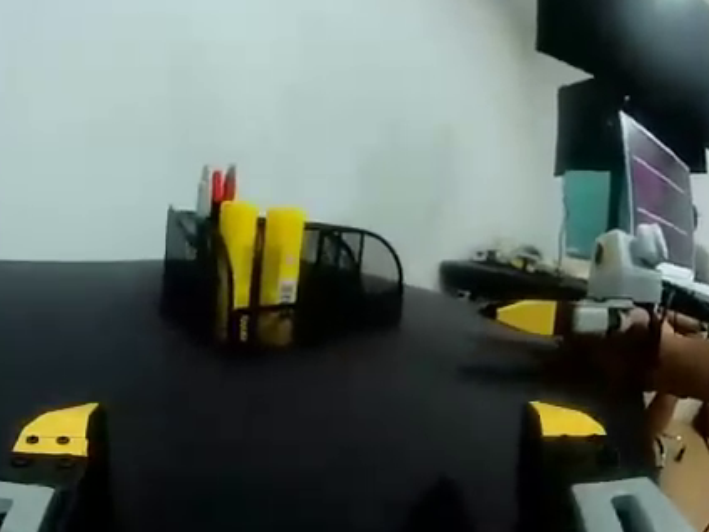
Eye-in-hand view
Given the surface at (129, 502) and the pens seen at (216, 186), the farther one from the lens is the pens seen at (216, 186).
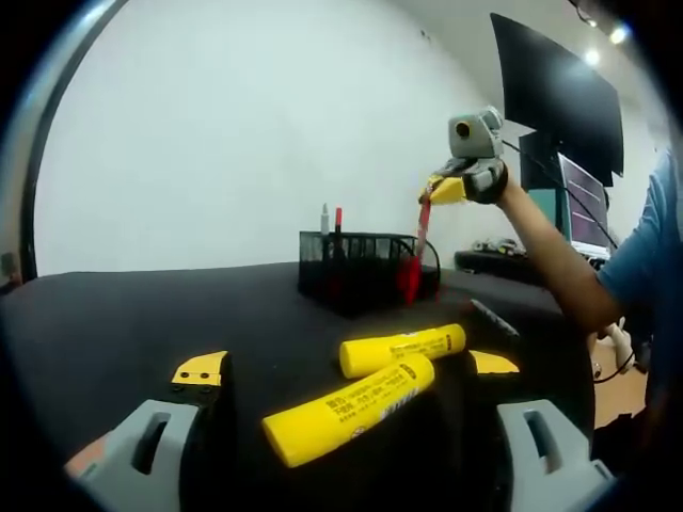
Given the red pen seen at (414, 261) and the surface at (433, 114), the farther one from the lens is the surface at (433, 114).
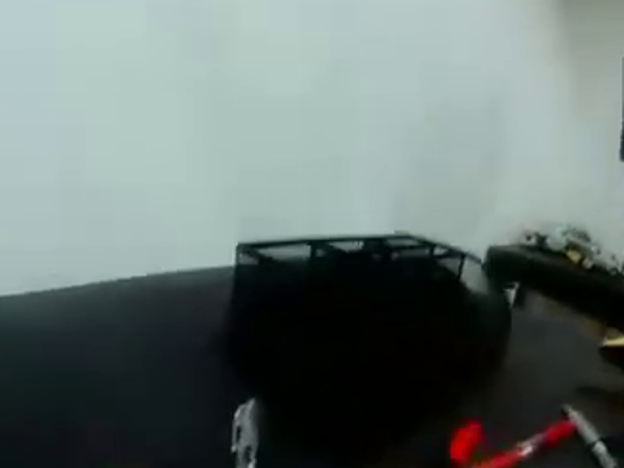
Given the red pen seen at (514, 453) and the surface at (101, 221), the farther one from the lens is the surface at (101, 221).
